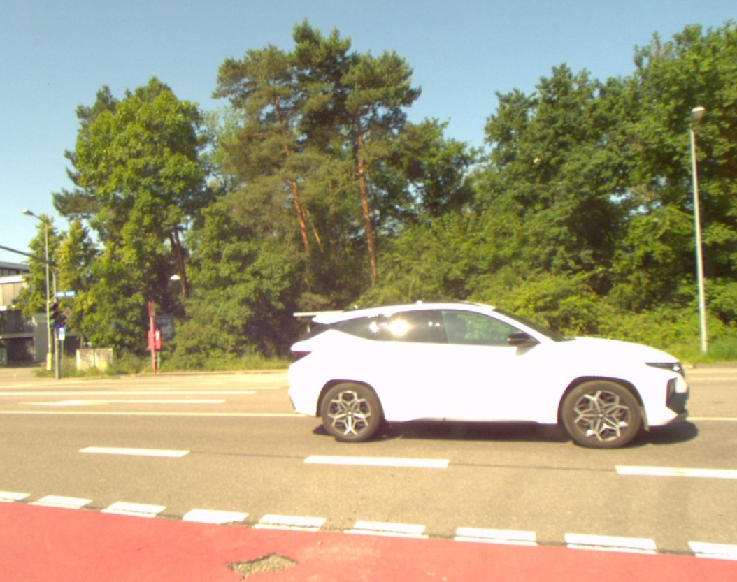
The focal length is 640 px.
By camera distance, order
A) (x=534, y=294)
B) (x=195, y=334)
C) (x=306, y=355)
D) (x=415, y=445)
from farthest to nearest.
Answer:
(x=195, y=334) > (x=534, y=294) > (x=306, y=355) > (x=415, y=445)

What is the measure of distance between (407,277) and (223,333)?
9.44 m

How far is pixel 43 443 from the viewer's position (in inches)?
334

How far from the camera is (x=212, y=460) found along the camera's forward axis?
7288mm

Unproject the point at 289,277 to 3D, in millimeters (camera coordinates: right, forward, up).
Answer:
(-4048, 29871, 612)

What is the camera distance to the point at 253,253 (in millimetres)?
30052

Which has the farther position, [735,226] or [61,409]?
[735,226]

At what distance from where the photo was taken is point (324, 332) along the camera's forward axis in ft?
28.8

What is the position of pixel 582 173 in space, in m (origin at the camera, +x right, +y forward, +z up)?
(8.74, 29.62, 4.93)

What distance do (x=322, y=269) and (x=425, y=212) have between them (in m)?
15.9

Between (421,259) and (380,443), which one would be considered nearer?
(380,443)

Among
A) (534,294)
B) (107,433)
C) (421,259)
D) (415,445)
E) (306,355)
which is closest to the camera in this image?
(415,445)

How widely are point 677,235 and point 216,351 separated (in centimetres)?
2077

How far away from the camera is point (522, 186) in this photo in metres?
35.0

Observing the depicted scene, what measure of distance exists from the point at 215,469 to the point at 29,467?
2341 millimetres

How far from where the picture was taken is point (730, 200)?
30.1m

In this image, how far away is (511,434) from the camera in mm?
7025

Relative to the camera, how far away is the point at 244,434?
893 centimetres

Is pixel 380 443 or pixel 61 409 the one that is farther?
pixel 61 409

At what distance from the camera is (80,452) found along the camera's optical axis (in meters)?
7.82

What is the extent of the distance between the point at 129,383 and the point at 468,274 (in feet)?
52.0

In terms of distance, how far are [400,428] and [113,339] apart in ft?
88.8

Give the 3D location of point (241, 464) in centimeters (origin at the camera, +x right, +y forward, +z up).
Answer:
(-151, 702, -199)
